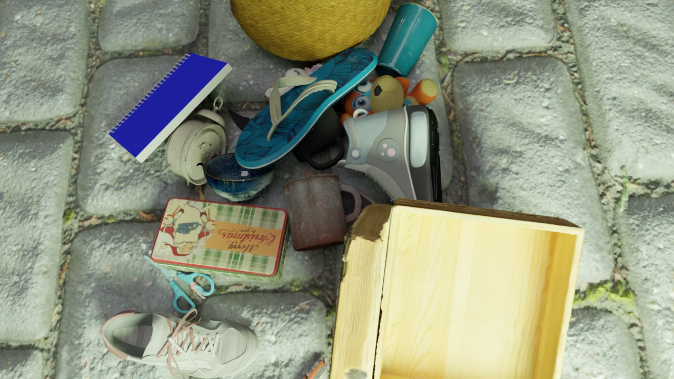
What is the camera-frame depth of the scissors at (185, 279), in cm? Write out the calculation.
Edges: (147, 255), (183, 314)
Physical span across the line of sight ≈ 11.2 cm
Span in the image = √((183 − 147)² + (314 − 255)²) = 69 px
Focal length ≈ 480 px
Distance from the camera = focal length × physical span ÷ span in the image = 480 × 11.2 ÷ 69 = 77.9 cm
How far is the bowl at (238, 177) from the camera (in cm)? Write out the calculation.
Edges: (203, 164), (270, 184)
Physical span across the line of sight ≈ 11.3 cm
Span in the image = √((270 − 203)² + (184 − 164)²) = 70 px
Distance from the camera = focal length × physical span ÷ span in the image = 480 × 11.3 ÷ 70 = 77.5 cm
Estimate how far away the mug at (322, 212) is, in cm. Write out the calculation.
Edges: (286, 204), (362, 204)
Physical span across the line of sight ≈ 11.9 cm
Span in the image = 362 − 286 = 76 px
Distance from the camera = focal length × physical span ÷ span in the image = 480 × 11.9 ÷ 76 = 75.2 cm
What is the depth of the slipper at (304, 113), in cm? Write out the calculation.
Edges: (238, 164), (357, 47)
Physical span across the line of sight ≈ 26.2 cm
Span in the image = √((357 − 238)² + (164 − 47)²) = 167 px
Distance from the camera = focal length × physical span ÷ span in the image = 480 × 26.2 ÷ 167 = 75.3 cm
